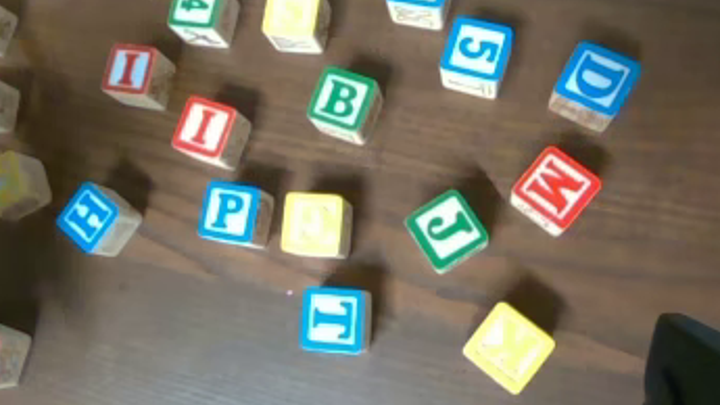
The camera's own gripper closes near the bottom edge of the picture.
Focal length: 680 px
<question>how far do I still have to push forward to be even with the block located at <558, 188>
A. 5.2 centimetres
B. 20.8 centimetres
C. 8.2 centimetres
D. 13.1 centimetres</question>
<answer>B</answer>
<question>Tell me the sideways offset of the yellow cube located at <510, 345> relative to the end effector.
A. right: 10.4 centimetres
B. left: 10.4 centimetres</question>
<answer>A</answer>
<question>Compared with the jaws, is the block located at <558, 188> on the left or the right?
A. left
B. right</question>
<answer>B</answer>
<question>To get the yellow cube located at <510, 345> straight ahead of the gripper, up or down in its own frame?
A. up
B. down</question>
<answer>B</answer>
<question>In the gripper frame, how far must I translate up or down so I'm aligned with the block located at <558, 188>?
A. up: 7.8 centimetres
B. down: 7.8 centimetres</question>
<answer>B</answer>
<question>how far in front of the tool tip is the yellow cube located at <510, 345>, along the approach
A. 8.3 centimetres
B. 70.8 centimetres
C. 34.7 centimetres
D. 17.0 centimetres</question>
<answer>D</answer>
